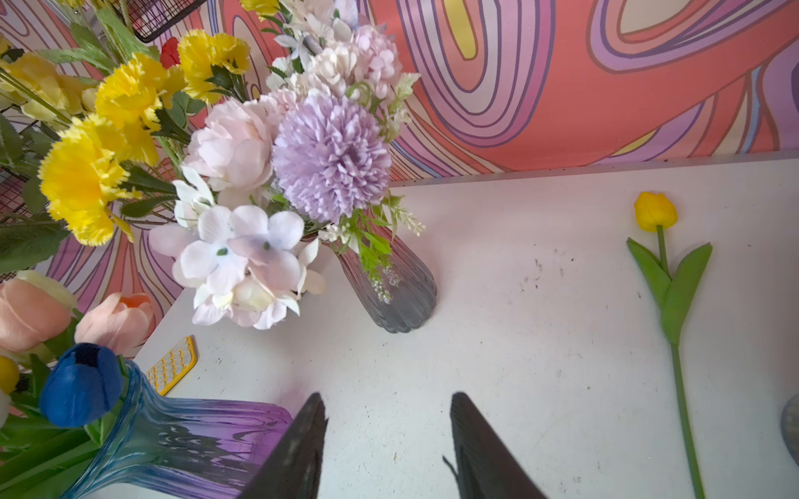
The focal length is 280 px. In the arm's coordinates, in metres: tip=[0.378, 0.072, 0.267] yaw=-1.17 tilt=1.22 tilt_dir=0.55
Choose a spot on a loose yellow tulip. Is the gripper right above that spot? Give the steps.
Loose yellow tulip: pixel (655, 211)
Going straight down, the gripper lands at: (485, 480)
Offset right in the image ≈ 0.247 m
Offset up in the image ≈ 0.224 m
Image right, in the arm's axes = (cos(yaw), sin(yaw)) = (cos(-1.17), sin(-1.17)) = (0.390, -0.921)
Image up, in the arm's axes = (-sin(yaw), cos(yaw)) = (0.921, 0.390)
Move = offset right * image right + offset up * image up = 0.247 * (0.390, -0.921) + 0.224 * (0.921, 0.390) = (0.303, -0.140) m
Goal = tip + move = (0.378, 0.072) + (0.303, -0.140) = (0.681, -0.068) m
Length of the move = sqrt(0.303^2 + (-0.140)^2) = 0.334 m
Lined up (within 0.02 m)? 0.334 >= 0.02, so no
